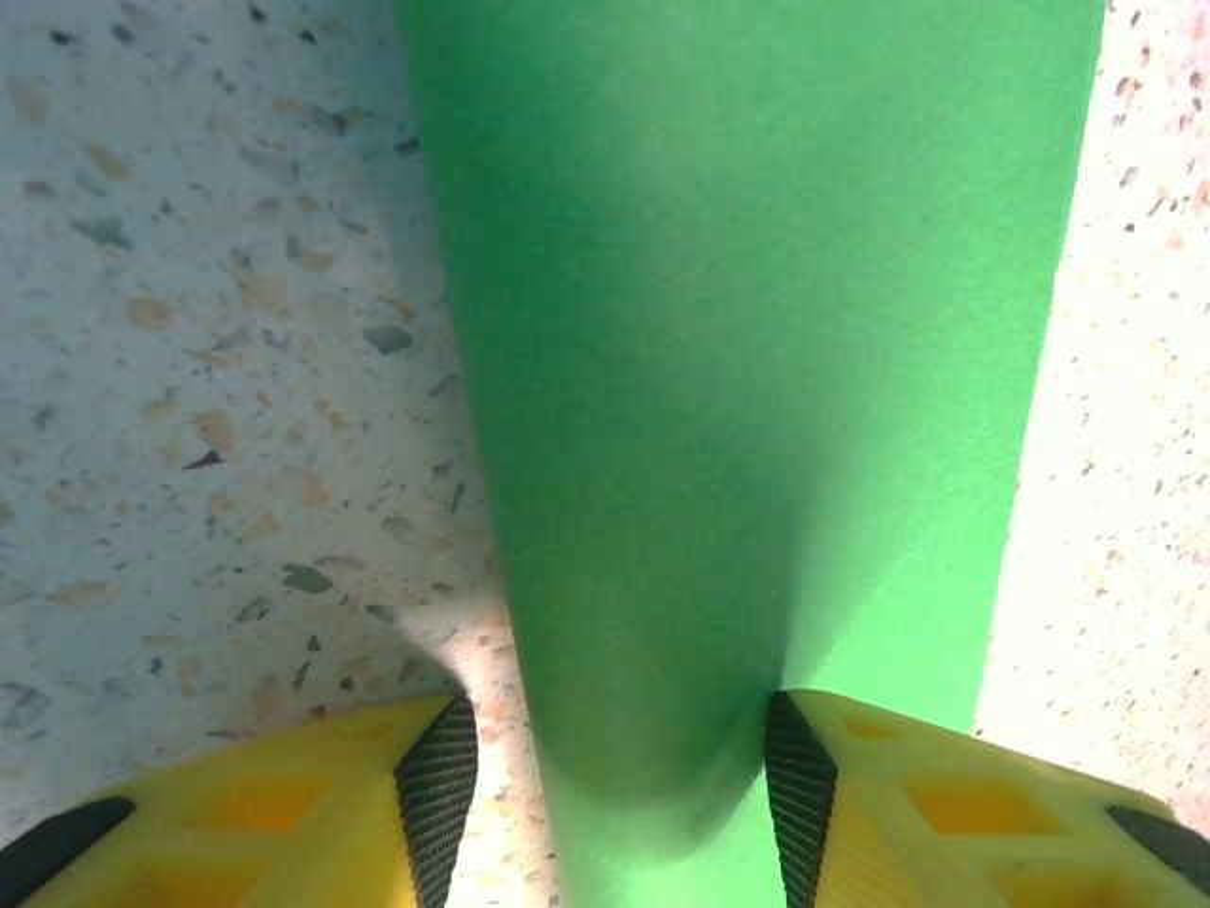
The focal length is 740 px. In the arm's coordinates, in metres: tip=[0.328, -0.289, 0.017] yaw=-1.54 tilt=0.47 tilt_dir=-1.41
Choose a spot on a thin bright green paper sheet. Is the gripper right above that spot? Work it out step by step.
Thin bright green paper sheet: pixel (753, 235)
Spot straight below the gripper: (609, 715)
Error right in the image ≈ 0.016 m
Error up in the image ≈ 0.059 m
Image right, in the arm's axes = (cos(yaw), sin(yaw)) = (cos(-1.54), sin(-1.54)) = (0.031, -1.000)
Image up, in the arm's axes = (-sin(yaw), cos(yaw)) = (1.000, 0.031)
Move = error right × image right + error up × image up = 0.016 × (0.031, -1.000) + 0.059 × (1.000, 0.031) = (0.059, -0.014) m
New position = tip + move = (0.328, -0.289) + (0.059, -0.014) = (0.387, -0.303) m
Distance to move = √(0.059² + (-0.014)²) = 0.061 m
Lined up (within 0.02 m)? 0.061 ≥ 0.02, so no
